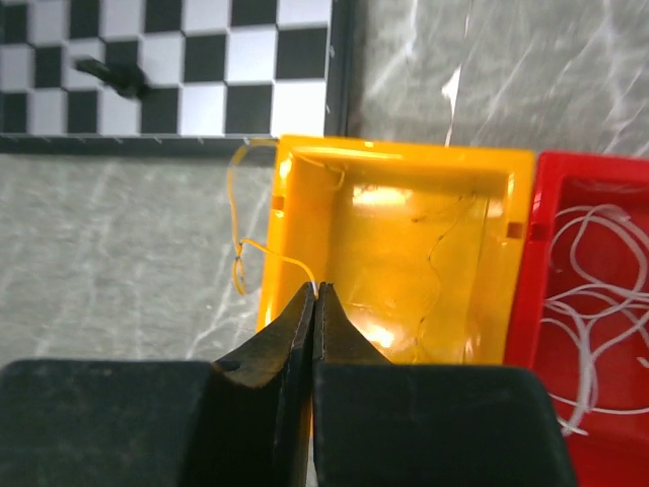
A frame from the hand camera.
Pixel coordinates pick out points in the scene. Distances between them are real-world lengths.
Can you estimate how far pixel (551, 129) is from pixel (354, 37)? Use a full sentence. Answer: Pixel (354, 37) and pixel (551, 129) are 13.8 centimeters apart.
Is pixel (473, 210) or is pixel (29, 208) the farther one from the camera? Use a full sentence. Answer: Seen from the camera, of pixel (473, 210) and pixel (29, 208) the further one is pixel (29, 208).
How far is pixel (354, 37) from where the picture was taken? Use a full sentence. Answer: In this image, the depth of pixel (354, 37) is roughly 26.4 centimeters.
